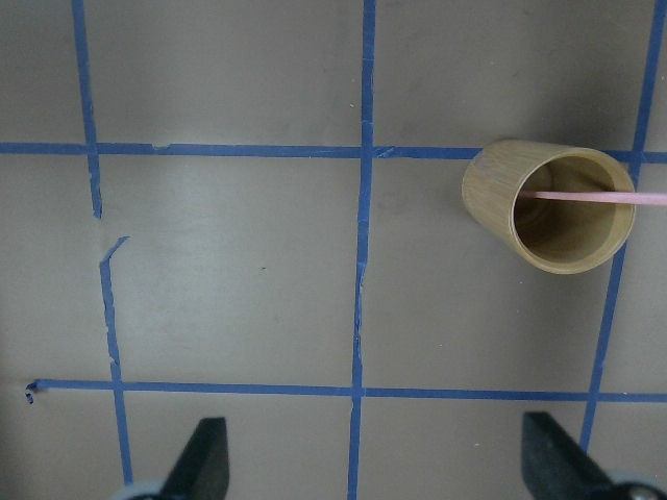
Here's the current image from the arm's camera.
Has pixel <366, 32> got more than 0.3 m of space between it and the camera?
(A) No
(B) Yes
(B) Yes

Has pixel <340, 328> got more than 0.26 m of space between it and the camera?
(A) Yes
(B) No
(A) Yes

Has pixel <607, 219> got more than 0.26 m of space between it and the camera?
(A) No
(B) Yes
(B) Yes

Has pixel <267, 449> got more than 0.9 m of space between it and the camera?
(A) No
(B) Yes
(A) No

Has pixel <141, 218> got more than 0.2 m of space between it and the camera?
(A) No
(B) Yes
(B) Yes

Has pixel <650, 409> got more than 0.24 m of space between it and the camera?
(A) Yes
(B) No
(A) Yes

